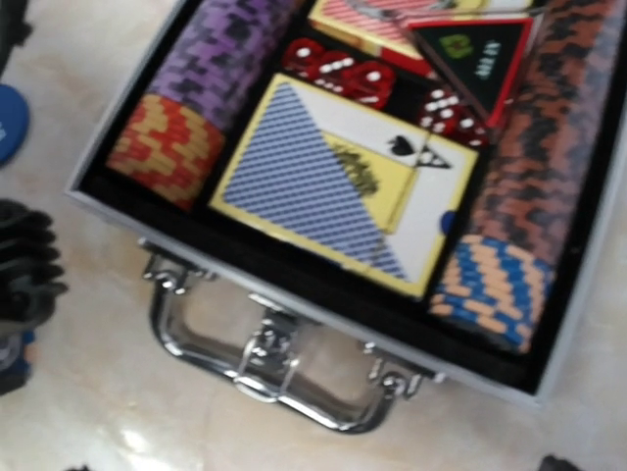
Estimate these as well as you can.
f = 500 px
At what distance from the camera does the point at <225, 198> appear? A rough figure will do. 8 in
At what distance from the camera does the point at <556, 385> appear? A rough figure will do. 8 in
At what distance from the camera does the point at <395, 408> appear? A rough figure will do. 8 in
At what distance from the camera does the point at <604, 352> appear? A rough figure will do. 8 in
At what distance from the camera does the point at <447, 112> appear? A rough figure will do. 8 in
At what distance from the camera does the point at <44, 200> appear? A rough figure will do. 9 in
